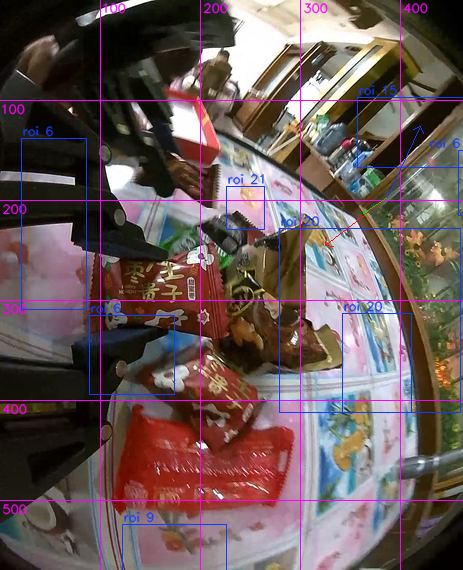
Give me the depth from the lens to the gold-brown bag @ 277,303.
4.3 inches
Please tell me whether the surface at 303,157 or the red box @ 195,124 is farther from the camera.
the surface at 303,157
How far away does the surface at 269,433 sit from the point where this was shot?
4.6 inches
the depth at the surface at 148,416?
3.6 inches
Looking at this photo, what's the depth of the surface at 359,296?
12.3 inches
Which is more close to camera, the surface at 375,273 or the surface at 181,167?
the surface at 181,167
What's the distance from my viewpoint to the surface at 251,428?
4.7 inches
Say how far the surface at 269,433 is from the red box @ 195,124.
17.1 inches
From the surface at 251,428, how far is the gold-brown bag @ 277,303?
3.3 inches
